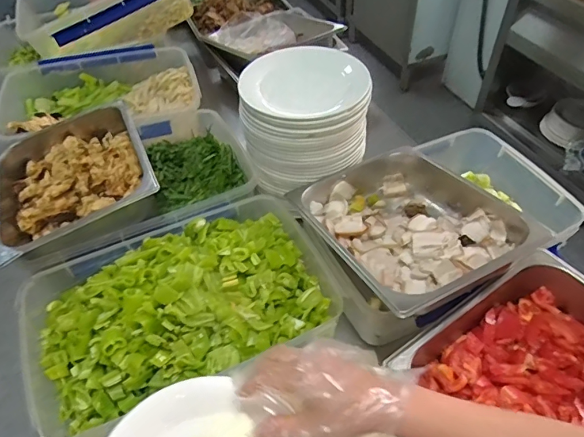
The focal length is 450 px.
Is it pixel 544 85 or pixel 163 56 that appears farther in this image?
pixel 544 85

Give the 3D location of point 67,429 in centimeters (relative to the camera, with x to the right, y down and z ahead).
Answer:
(-31.7, 29.9, 63.3)

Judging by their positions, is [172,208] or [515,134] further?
[515,134]

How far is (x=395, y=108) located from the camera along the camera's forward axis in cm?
276.8

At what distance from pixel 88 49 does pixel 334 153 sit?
740 millimetres

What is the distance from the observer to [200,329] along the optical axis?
640 mm

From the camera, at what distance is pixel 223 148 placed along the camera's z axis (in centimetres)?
97.8

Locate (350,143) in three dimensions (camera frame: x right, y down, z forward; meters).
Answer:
(0.111, -0.142, 0.849)

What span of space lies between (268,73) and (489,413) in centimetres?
66.3

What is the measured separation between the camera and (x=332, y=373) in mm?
396

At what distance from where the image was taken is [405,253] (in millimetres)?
689

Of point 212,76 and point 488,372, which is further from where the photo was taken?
point 212,76

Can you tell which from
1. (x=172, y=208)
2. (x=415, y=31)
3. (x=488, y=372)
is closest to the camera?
(x=488, y=372)

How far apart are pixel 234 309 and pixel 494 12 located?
2.129 metres

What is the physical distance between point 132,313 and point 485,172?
2.428 feet

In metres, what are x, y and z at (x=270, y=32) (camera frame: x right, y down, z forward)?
(-0.060, -0.519, 1.250)

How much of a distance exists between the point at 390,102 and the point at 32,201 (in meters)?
2.355

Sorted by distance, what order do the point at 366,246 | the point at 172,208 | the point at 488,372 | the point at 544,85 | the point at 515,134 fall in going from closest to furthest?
the point at 488,372 → the point at 366,246 → the point at 172,208 → the point at 544,85 → the point at 515,134

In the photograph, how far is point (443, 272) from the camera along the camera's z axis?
63.4 centimetres

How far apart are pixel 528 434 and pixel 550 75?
181.0 cm

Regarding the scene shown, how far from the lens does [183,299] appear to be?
649mm

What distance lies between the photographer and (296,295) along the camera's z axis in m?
0.705

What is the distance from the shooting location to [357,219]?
0.781 meters
